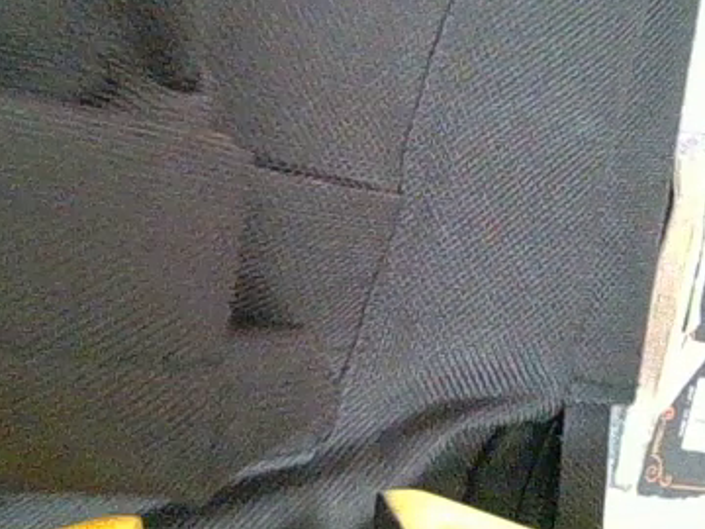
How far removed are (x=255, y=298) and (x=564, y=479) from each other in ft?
0.232

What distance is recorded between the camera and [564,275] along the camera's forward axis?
13.3 cm

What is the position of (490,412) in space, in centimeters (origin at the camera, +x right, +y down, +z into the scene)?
(2.3, 2.5, 13.4)

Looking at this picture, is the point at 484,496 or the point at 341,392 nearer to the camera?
the point at 341,392

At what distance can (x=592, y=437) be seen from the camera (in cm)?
14.6

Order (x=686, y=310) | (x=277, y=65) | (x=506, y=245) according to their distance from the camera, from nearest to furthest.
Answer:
(x=277, y=65), (x=506, y=245), (x=686, y=310)

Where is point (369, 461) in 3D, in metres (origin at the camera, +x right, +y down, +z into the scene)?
(0.002, 0.032, 0.128)

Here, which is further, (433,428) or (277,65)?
(433,428)

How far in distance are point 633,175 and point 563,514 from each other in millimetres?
62

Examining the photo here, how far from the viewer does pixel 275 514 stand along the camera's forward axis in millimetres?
120

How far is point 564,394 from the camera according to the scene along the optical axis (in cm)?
13.8

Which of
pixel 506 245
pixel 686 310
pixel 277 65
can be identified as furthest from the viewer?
pixel 686 310

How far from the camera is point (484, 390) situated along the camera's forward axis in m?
0.133

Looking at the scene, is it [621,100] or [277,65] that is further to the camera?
[621,100]

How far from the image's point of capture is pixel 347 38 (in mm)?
113

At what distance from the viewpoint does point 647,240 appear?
0.140m

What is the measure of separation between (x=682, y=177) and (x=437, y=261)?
9.64 inches

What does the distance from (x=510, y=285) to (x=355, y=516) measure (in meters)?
0.046

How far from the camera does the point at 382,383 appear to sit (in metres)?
0.127

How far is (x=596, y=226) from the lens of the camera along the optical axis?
13.4cm

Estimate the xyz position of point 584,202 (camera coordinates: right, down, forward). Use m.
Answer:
(0.038, -0.010, 0.133)

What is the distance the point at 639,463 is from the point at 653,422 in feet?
0.058

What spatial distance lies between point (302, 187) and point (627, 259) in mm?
61
